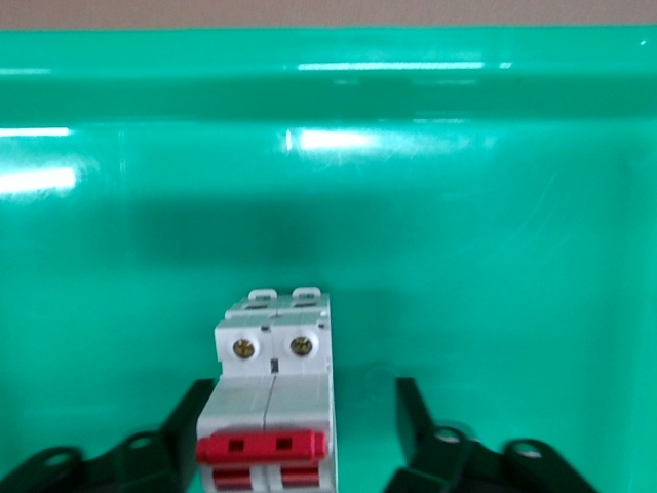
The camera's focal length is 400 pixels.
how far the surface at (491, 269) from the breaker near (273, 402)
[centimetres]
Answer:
Around 10.2 centimeters, point to point.
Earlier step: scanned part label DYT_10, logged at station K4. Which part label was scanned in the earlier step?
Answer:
The scanned part label was DYT_10.
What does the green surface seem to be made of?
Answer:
It seems to be made of smooth, glossy plastic.
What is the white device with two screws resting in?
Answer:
It is resting in a shiny green tray or bin.
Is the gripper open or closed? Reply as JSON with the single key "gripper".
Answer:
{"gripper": "open"}
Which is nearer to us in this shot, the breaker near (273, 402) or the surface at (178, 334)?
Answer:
It looks like the breaker near (273, 402) is nearer.
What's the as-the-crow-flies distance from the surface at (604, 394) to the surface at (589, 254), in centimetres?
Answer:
It's about 6.4 centimeters.
